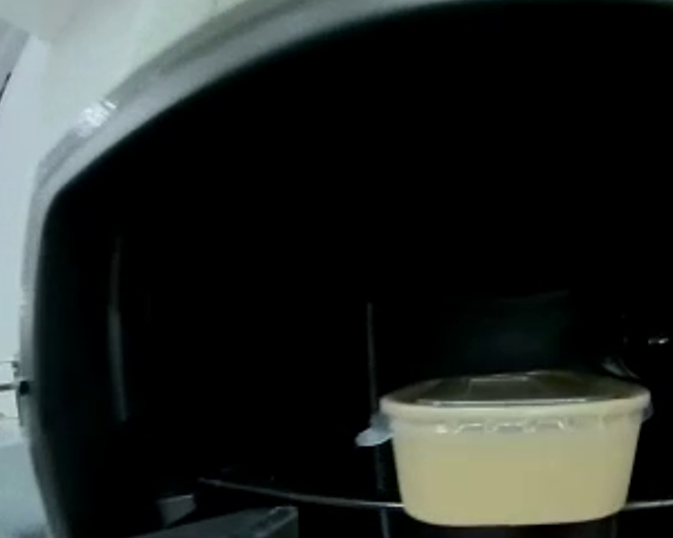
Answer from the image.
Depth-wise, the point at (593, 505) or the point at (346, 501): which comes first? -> The nearer one is the point at (593, 505).
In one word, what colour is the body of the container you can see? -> Beige
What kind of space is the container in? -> A dark compartment with a curved rim
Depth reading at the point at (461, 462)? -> Close to 95 mm.
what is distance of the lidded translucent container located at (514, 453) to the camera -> Roughly 87 mm from the viewpoint.
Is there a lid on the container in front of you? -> Yes, a clear one
